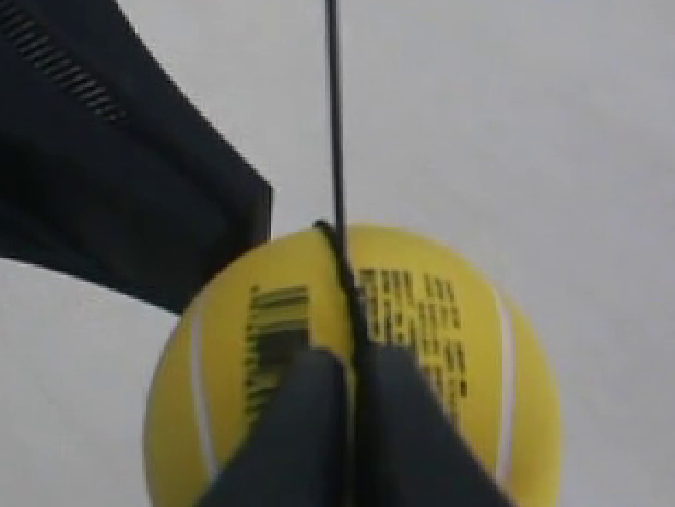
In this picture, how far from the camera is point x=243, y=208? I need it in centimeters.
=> 15.5 centimeters
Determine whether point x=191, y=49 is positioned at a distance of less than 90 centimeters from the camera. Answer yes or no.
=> yes
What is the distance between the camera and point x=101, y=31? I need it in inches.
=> 6.3 inches
